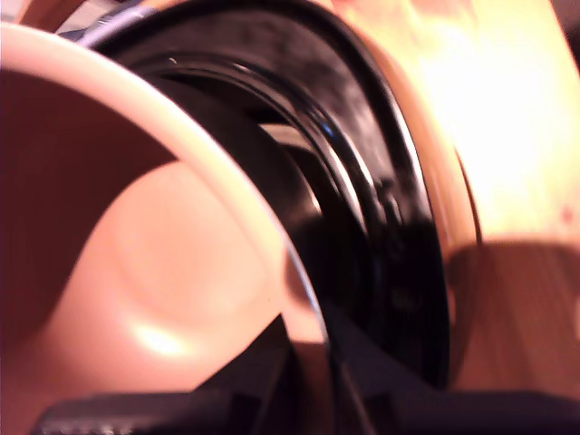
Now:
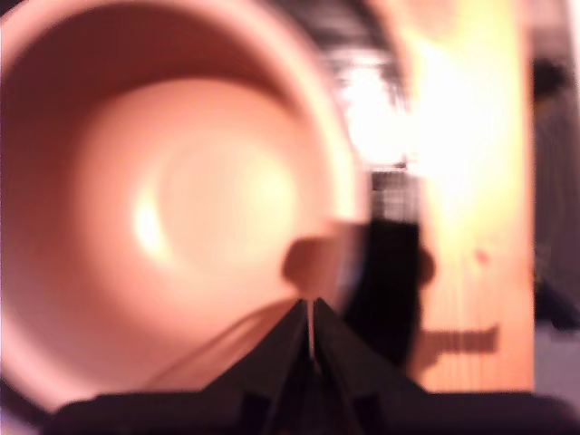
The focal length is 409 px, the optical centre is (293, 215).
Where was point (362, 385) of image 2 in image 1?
on the gripper
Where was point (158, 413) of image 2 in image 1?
on the gripper
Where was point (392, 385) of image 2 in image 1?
on the gripper
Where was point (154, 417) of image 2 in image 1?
on the gripper
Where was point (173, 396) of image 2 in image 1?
on the gripper
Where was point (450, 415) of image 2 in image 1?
on the gripper
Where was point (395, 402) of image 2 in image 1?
on the gripper
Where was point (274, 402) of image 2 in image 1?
on the gripper
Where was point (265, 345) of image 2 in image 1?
on the gripper
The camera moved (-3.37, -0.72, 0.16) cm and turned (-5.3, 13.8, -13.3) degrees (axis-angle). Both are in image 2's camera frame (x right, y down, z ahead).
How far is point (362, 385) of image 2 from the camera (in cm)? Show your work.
Same point in image 1: it moves with the camera, so can't triangulate
Depth by eye ≈ 8.0 cm
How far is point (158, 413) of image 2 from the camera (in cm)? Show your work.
Same point in image 1: it moves with the camera, so can't triangulate
Depth by eye ≈ 5.5 cm
